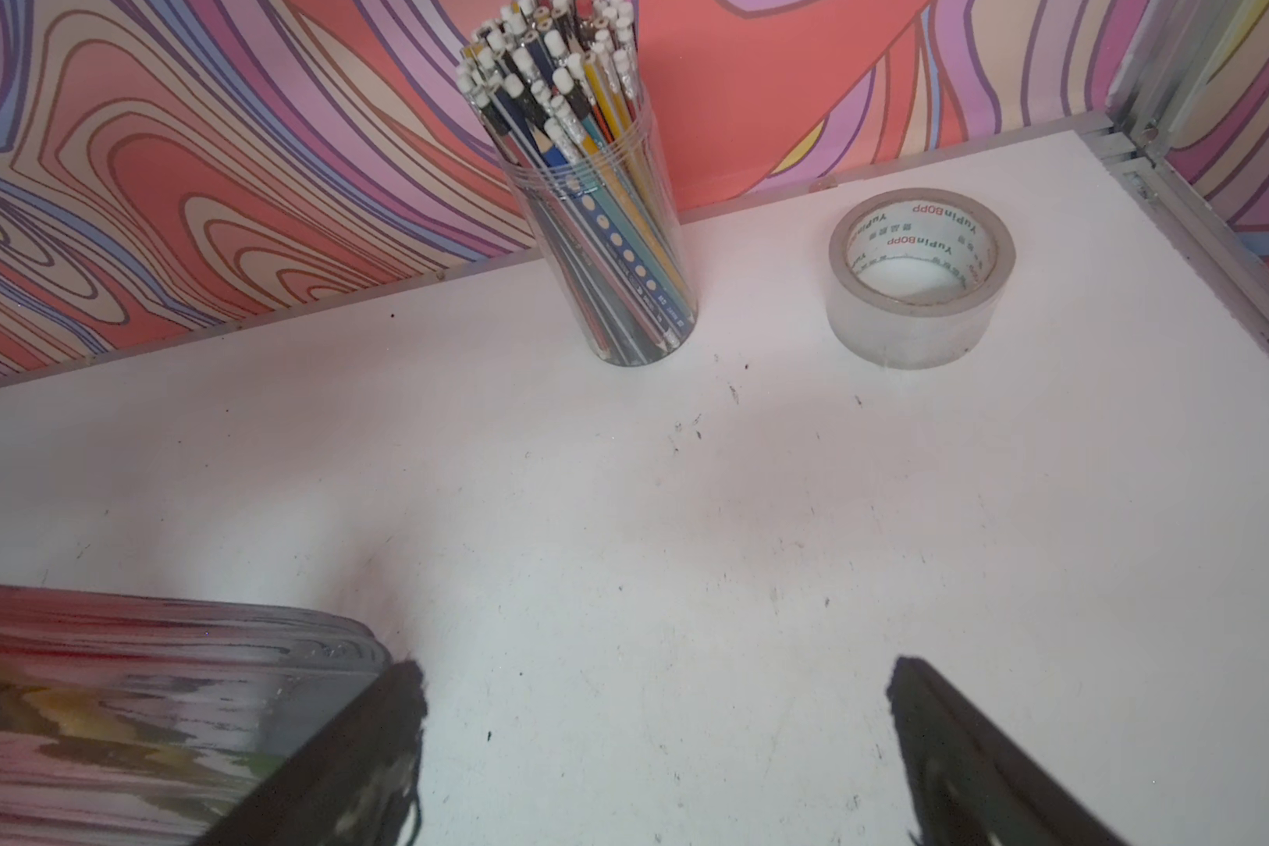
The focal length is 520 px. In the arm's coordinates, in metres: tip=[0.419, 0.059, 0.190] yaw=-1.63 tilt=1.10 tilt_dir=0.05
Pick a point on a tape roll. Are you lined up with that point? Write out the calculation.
Tape roll: at (911, 328)
Going straight down, the gripper lands at: (744, 753)
Error right in the picture ≈ 0.111 m
Error up in the picture ≈ 0.184 m
Picture right, in the arm's axes = (cos(yaw), sin(yaw)) = (cos(-1.63), sin(-1.63)) = (-0.059, -0.998)
Picture up, in the arm's axes = (-sin(yaw), cos(yaw)) = (0.998, -0.059)
Move = error right * picture right + error up * picture up = 0.111 * (-0.059, -0.998) + 0.184 * (0.998, -0.059) = (0.177, -0.122) m
New position = tip + move = (0.419, 0.059) + (0.177, -0.122) = (0.596, -0.063) m
Length of the move = sqrt(0.177^2 + (-0.122)^2) = 0.215 m
Lined up (within 0.02 m)? 0.215 >= 0.02, so no
